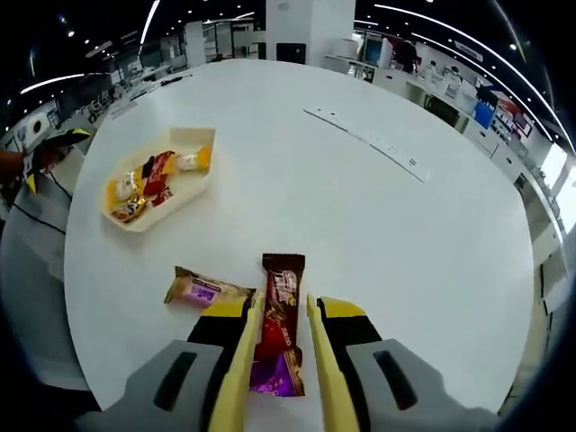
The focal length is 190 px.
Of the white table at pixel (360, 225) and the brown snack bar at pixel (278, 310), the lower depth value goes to the brown snack bar.
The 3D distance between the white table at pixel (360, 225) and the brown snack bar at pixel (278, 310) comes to 12.6 cm.
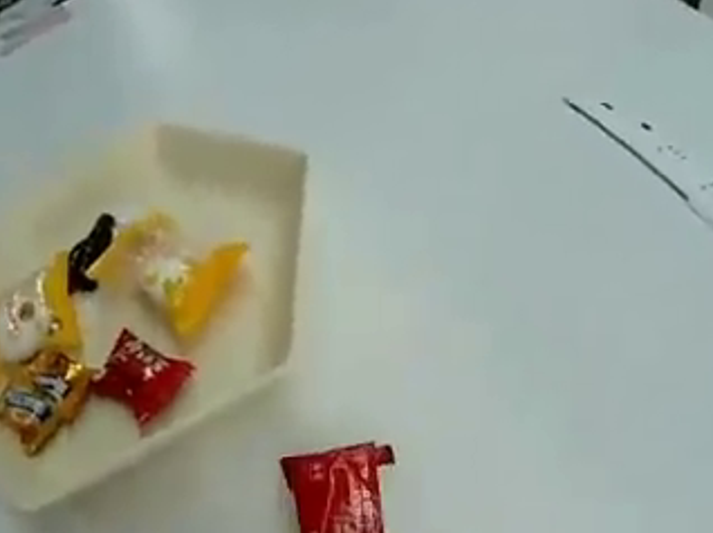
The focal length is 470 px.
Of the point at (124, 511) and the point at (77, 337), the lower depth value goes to the point at (124, 511).
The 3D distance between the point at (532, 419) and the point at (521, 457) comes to 1.7 cm.
